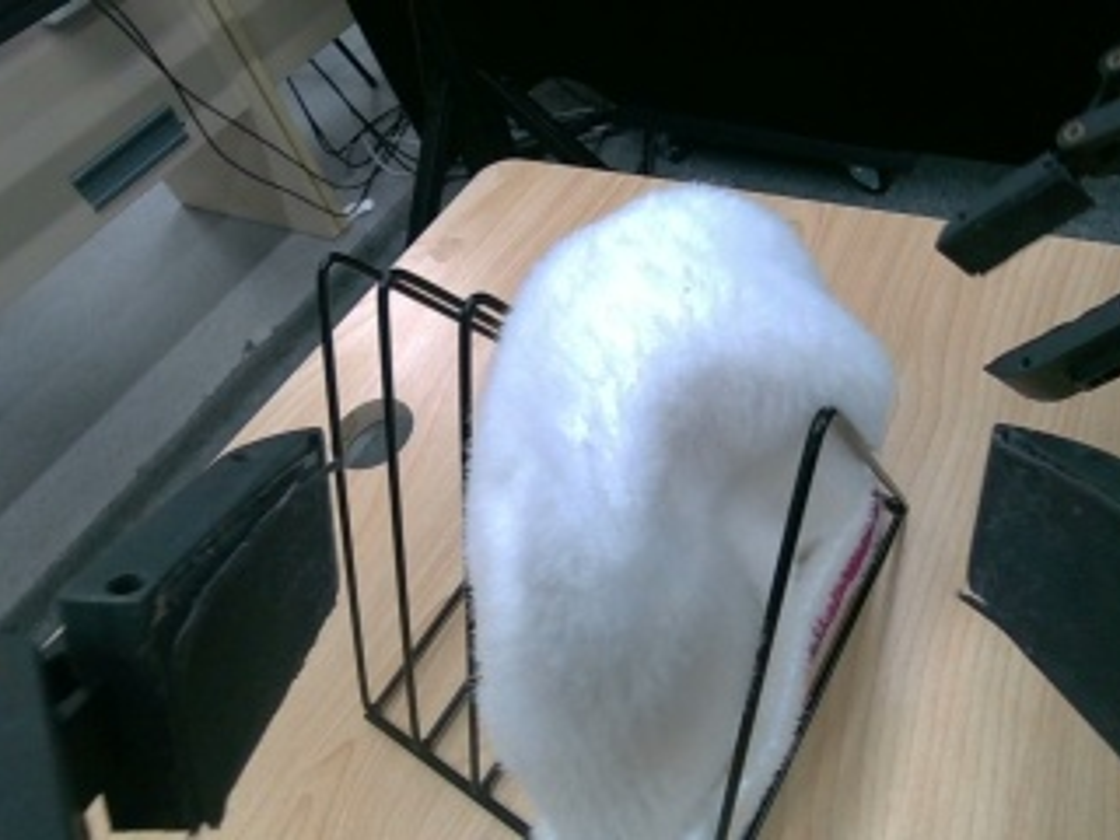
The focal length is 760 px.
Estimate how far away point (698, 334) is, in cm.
13.7
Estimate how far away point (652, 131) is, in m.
1.53
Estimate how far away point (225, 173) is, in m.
1.62
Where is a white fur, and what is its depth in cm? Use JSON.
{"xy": [680, 348], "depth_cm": 13.5}
